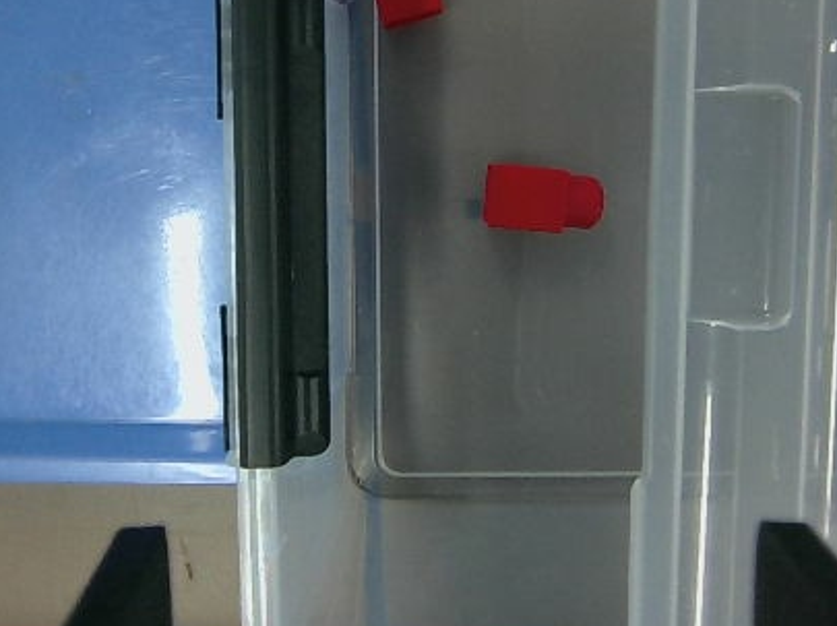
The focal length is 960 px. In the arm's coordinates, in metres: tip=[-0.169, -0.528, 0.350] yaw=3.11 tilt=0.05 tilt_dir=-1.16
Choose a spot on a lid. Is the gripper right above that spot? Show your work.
Lid: pixel (13, 135)
Where the gripper would land: (431, 257)
Gap right in the image ≈ -0.223 m
Gap up in the image ≈ 0.066 m
Image right, in the arm's axes = (cos(yaw), sin(yaw)) = (cos(3.11), sin(3.11)) = (-1.000, 0.032)
Image up, in the arm's axes = (-sin(yaw), cos(yaw)) = (-0.032, -1.000)
Move = gap right × image right + gap up × image up = -0.223 × (-1.000, 0.032) + 0.066 × (-0.032, -1.000) = (0.221, -0.073) m
Goal = tip + move = (-0.169, -0.528) + (0.221, -0.073) = (0.052, -0.601) m
Length of the move = √(0.221² + (-0.073)²) = 0.233 m
Lined up (within 0.02 m)? 0.233 ≥ 0.02, so no
